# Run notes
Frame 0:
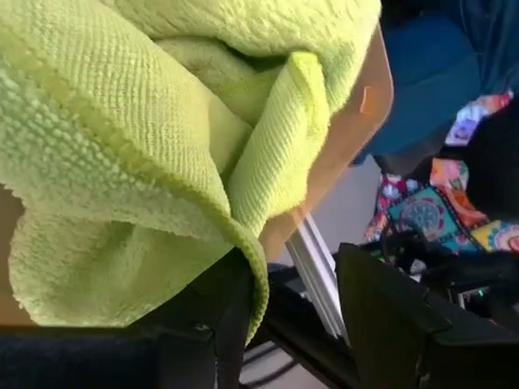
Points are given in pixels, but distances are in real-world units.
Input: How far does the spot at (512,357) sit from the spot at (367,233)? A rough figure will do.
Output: 216 cm.
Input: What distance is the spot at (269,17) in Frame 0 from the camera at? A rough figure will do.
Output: 15 cm.
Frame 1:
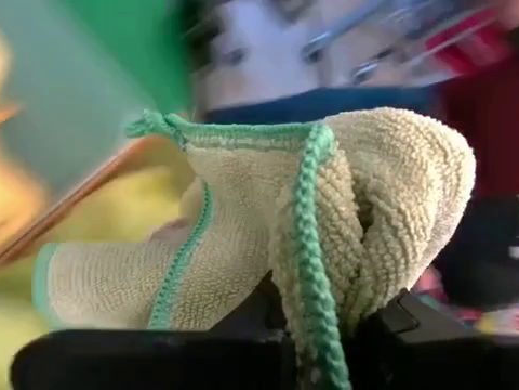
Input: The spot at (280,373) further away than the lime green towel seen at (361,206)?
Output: No.
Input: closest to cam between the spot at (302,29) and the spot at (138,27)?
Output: The spot at (138,27).
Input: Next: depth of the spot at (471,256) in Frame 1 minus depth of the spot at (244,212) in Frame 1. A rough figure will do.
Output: 71 cm.
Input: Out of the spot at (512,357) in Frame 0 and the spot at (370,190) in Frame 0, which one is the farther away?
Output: The spot at (370,190) in Frame 0.
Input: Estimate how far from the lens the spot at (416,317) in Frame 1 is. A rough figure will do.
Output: 6 cm.
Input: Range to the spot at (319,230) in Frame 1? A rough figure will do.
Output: 8 cm.
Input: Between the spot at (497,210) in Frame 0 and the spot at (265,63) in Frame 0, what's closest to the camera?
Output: The spot at (265,63) in Frame 0.
